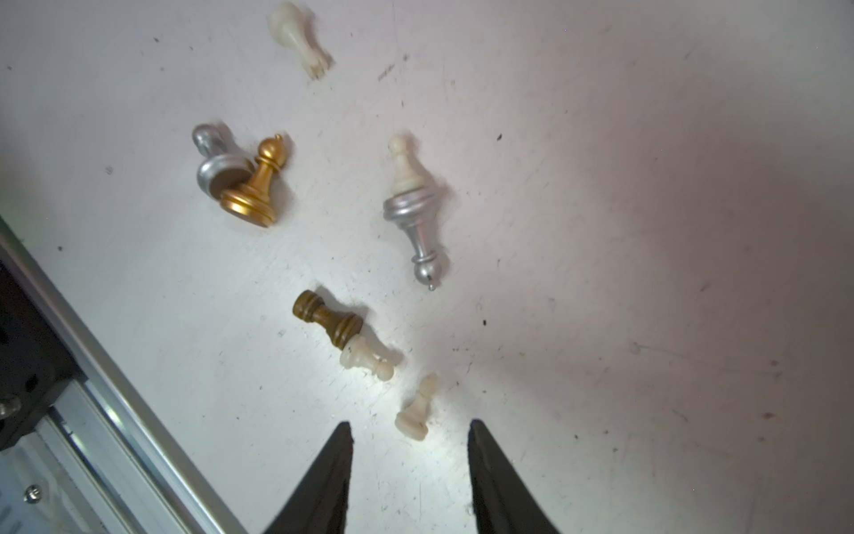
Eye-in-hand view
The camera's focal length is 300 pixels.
(1) you're the gripper. is the white pawn at column 414, row 411 less than 0.03 metres from your fingertips? (Y/N)
Solution: N.
